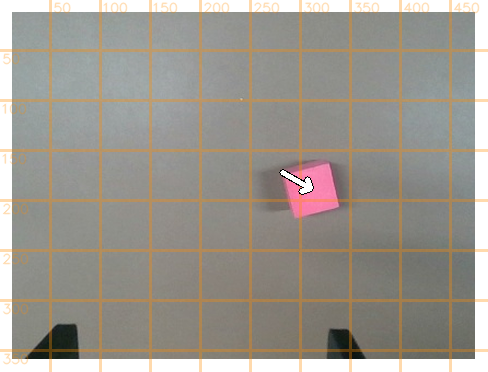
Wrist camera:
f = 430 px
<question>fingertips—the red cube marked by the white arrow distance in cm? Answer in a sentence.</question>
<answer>The red cube marked by the white arrow sits 40.4 cm from the gripper's fingertips.</answer>
